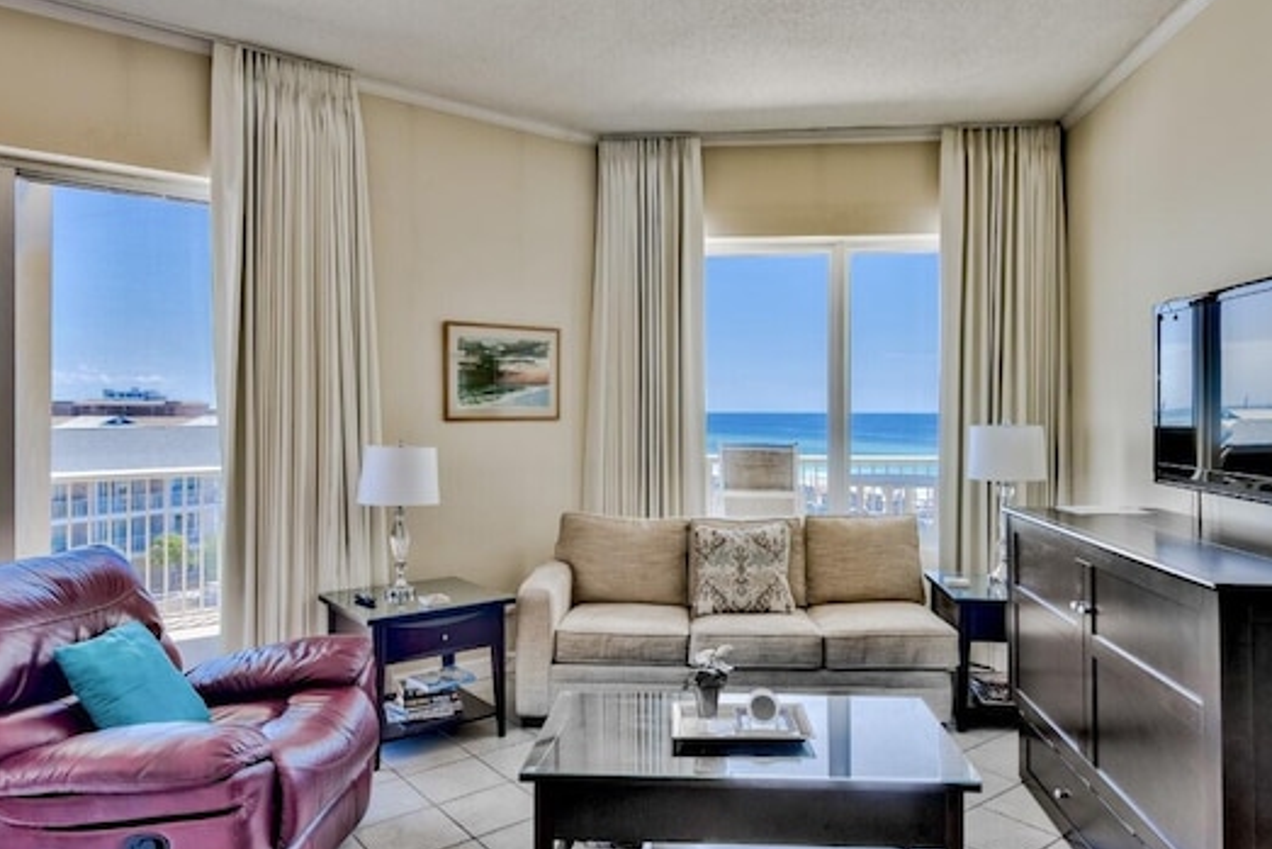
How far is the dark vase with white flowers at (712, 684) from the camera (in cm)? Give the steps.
Endpoints: (711, 647), (713, 717)
Real span: about 21.4 cm
Apparent span = sqrt((713 - 711)^2 + (717 - 647)^2) = 70 px
Focal length: about 830 px
Depth = focal length * real span / apparent span = 830 * 21.4 / 70 = 253.7 cm
